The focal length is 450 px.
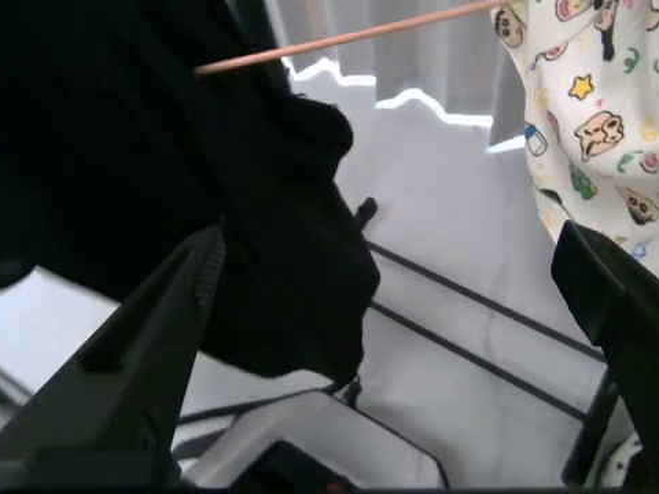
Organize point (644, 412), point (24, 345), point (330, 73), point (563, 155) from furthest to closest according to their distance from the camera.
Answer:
point (330, 73), point (24, 345), point (563, 155), point (644, 412)

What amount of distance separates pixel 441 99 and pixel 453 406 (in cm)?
89.8

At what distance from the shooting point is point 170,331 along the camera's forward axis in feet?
0.329

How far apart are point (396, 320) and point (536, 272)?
0.365 metres

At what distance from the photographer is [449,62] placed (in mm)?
1194

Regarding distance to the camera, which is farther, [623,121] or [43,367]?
[43,367]

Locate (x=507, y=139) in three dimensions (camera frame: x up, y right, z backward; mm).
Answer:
(312, 516, -1240)

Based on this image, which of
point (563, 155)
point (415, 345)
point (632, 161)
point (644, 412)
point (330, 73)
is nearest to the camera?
point (644, 412)

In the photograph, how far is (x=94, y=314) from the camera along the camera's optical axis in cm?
119.8

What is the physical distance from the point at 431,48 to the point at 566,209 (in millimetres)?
889

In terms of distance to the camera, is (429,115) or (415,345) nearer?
(415,345)

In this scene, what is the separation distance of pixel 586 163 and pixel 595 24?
0.128m

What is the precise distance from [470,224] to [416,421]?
52.1cm

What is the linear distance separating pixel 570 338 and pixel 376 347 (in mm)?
442

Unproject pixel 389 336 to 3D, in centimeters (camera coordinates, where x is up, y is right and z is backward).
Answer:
(-21.5, 14.6, -104.9)

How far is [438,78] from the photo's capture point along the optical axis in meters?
1.289

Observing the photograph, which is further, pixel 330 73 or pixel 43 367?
pixel 330 73

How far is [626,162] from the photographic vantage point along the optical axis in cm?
33.2

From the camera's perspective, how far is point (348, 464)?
0.722 meters

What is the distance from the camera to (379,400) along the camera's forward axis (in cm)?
98.2

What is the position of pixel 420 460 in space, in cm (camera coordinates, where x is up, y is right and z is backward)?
(-34.4, 14.8, -69.7)

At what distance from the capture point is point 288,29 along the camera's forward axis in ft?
4.695

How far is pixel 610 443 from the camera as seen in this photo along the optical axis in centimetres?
82.1
